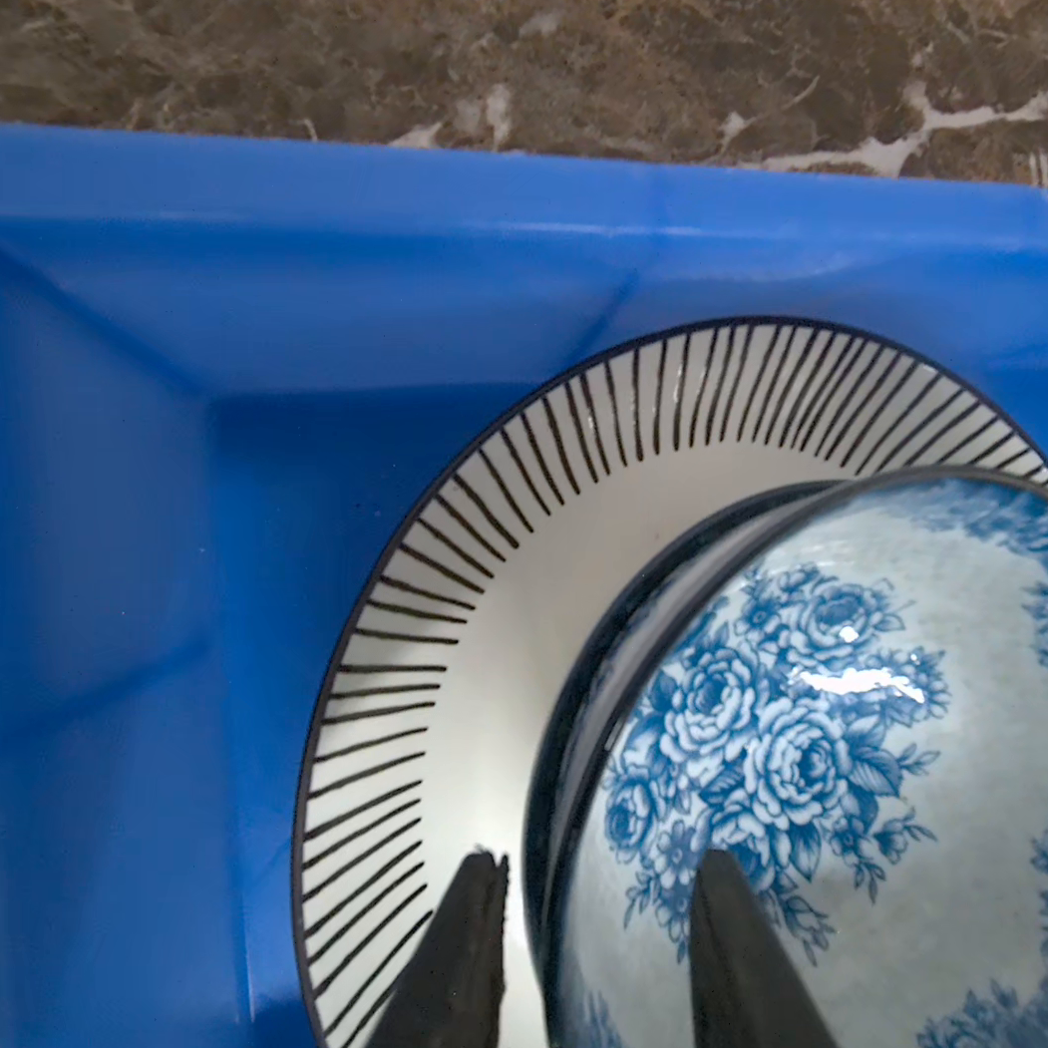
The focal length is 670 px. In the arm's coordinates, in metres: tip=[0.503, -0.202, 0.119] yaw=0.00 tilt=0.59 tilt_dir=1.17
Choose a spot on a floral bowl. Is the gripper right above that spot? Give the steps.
Floral bowl: pixel (873, 692)
Going straight down, the gripper lands at: (518, 768)
Gap right in the image ≈ 0.075 m
Gap up in the image ≈ 0.017 m
Image right, in the arm's axes = (cos(yaw), sin(yaw)) = (cos(0.00), sin(0.00)) = (1.000, 0.000)
Image up, in the arm's axes = (-sin(yaw), cos(yaw)) = (0.000, 1.000)
Move = gap right × image right + gap up × image up = 0.075 × (1.000, 0.000) + 0.017 × (0.000, 1.000) = (0.075, 0.017) m
Goal = tip + move = (0.503, -0.202) + (0.075, 0.017) = (0.578, -0.185) m
Distance to move = √(0.075² + 0.017²) = 0.077 m
Lined up (within 0.02 m)? 0.077 ≥ 0.02, so no
